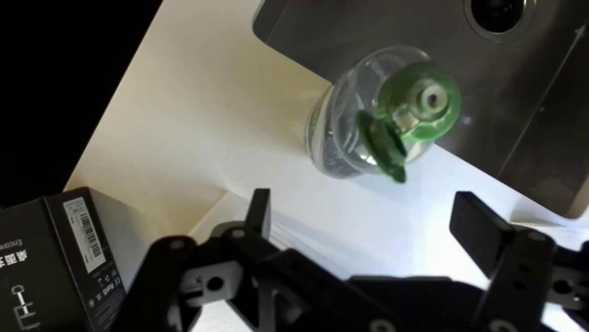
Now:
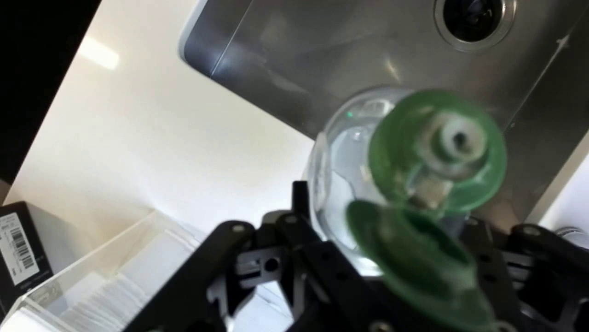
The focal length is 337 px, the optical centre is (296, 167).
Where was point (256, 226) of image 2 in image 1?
[331, 203]
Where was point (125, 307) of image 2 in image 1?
hidden
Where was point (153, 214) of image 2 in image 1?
[226, 196]
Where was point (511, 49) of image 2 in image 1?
[534, 39]
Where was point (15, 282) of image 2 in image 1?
[88, 270]
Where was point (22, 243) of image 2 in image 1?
[90, 230]
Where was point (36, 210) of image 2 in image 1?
[99, 197]
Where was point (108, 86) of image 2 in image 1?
[181, 64]
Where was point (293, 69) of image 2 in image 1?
[333, 61]
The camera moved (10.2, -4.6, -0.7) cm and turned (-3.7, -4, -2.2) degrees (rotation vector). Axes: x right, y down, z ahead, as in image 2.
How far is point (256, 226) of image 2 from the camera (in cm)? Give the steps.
In image 1: (331, 203)
Lens distortion: small
With the camera's turn undone = (331, 203) rotated by (3.7, 4, 2.2) degrees = (354, 183)
Parallax in x = 354 - 256 = 98 px
Pixels from centre = 354 - 296 = 58 px
Depth = (focal length * move right - pixels from centre * move ahead) / parallax = (337 * 10.2 - 58 * (-0.7)) / 98 = (3437.4 - (-40.6)) / 98 = 3478 / 98 = 35.5 cm
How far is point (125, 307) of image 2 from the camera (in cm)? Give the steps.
In image 1: hidden, so can't triangulate
Depth ~ 23.8 cm
